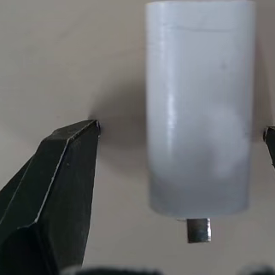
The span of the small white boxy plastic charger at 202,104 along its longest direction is 5.4 cm.
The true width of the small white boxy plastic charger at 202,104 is 2.7 cm.
